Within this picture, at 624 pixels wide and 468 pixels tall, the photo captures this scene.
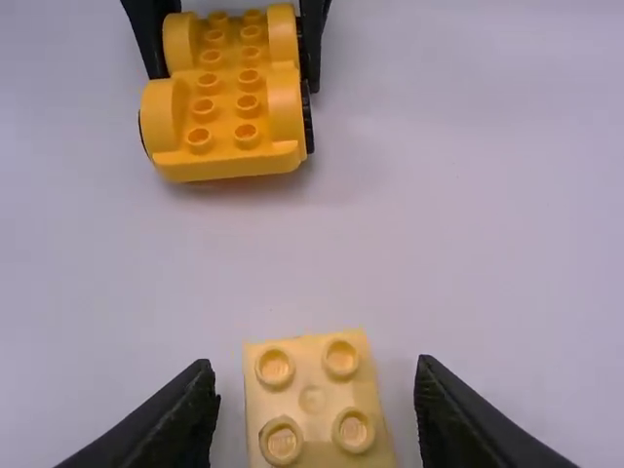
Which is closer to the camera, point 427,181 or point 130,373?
point 130,373

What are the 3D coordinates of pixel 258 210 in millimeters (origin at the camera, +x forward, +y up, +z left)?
(146, 11, 21)

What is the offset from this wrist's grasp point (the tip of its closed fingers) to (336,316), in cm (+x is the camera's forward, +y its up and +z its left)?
(2.9, 1.0, -0.7)

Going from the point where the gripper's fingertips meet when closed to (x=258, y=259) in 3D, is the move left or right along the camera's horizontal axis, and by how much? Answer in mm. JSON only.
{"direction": "left", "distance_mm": 20}

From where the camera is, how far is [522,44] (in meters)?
0.22

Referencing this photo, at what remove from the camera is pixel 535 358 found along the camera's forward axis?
0.12 meters

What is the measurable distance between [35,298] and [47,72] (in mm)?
130

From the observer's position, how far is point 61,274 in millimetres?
129

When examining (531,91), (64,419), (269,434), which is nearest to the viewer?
(269,434)

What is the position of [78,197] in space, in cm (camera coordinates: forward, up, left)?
(14.8, 1.6, 9.1)

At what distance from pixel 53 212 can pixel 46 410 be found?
0.07m

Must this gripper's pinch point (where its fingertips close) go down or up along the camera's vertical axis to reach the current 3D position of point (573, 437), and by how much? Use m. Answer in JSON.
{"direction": "down", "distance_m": 0.021}

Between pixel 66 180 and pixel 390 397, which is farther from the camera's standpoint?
pixel 66 180

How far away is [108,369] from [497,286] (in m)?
0.13

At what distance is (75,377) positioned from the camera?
111 millimetres

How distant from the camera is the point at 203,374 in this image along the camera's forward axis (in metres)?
0.09

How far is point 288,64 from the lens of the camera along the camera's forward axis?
15.1 cm

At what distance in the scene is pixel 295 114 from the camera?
0.424 feet

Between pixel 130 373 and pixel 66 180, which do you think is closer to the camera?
pixel 130 373

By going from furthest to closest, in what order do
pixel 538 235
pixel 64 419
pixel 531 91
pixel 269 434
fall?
pixel 531 91 > pixel 538 235 > pixel 64 419 > pixel 269 434

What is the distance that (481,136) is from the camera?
173 mm

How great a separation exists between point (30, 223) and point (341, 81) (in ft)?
0.49

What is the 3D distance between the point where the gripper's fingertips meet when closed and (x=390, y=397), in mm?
29

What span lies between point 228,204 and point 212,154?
22mm

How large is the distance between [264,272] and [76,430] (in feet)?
0.23

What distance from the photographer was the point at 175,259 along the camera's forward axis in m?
0.13

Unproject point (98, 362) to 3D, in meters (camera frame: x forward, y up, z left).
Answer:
(0.114, -0.037, 0.064)
